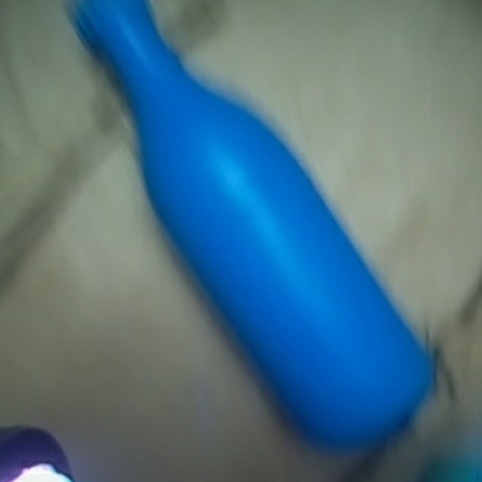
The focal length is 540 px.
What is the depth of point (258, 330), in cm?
11.1
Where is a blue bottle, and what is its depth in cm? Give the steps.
Pixel: (257, 242)
Edges: (178, 251), (302, 169)
Size in pixels = sqrt((302 - 178)^2 + (251 - 169)^2) = 149 px
Physical size ≈ 3.1 cm
Depth = focal length * physical size / size in pixels = 540 * 3.1 / 149 = 11.2 cm
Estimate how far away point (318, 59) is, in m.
0.132
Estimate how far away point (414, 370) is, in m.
0.109
